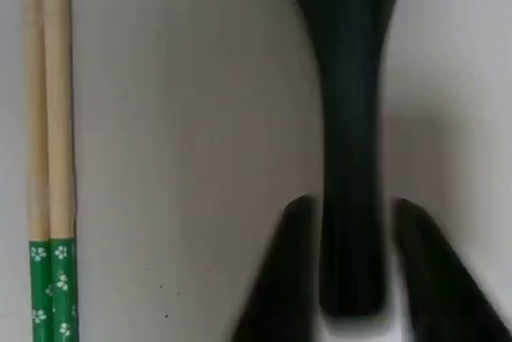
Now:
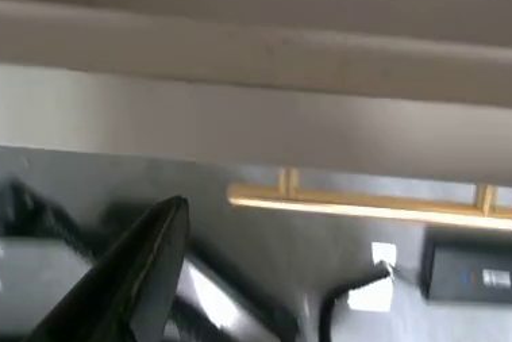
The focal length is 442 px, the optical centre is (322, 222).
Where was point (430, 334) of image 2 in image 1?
out of view
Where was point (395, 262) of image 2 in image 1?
out of view
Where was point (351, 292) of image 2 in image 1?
out of view
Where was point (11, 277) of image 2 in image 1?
out of view
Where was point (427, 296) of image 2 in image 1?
out of view
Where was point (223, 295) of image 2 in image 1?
out of view
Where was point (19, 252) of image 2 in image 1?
out of view
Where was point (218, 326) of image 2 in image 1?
out of view
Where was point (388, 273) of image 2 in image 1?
out of view
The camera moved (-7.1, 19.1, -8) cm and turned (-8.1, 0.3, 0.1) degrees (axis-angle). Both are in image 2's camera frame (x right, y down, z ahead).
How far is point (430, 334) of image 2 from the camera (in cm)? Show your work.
In image 1: out of view, so can't triangulate
Estimated depth ≈ 73.1 cm
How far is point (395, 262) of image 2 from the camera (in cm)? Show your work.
In image 1: out of view, so can't triangulate
Estimated depth ≈ 68.6 cm
